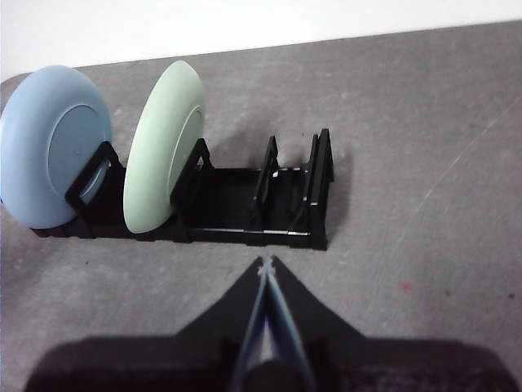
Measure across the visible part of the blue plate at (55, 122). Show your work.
True size ~ 18.1 cm
Edges: (13, 216), (81, 73)
Size in pixels = sqrt((81 - 13)**2 + (216 - 73)**2) = 158 px
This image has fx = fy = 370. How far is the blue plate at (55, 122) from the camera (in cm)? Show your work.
Depth = focal length * true size / size in pixels = 370 * 18.1 / 158 = 42.4 cm
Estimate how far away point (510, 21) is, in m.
0.631
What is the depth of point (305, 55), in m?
0.697
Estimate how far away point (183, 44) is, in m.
0.781
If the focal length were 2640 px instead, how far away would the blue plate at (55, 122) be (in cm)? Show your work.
Depth = focal length * true size / size in pixels = 2640 * 18.1 / 158 = 302.4 cm
